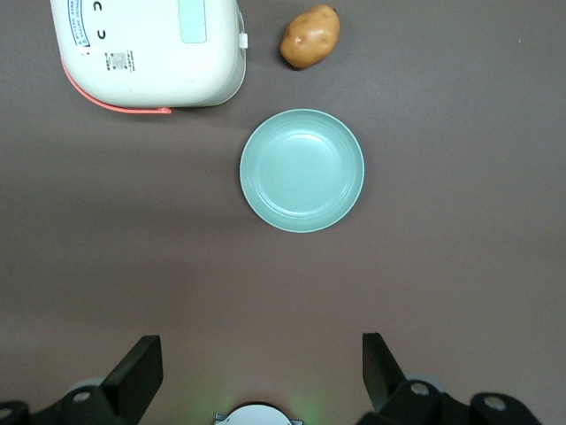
Which gripper-frame move puts the fingers right at the small orange-brown potato, in centimetres? Format: JSON Positive means right and down and forward.
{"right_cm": 4.1, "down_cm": -25.4, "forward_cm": 34.2}
Which gripper-frame move puts the fingers right at the plate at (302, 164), in centimetres? Format: JSON Use signs: + is right and down and forward.
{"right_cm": 3.2, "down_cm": -8.1, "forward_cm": 41.4}
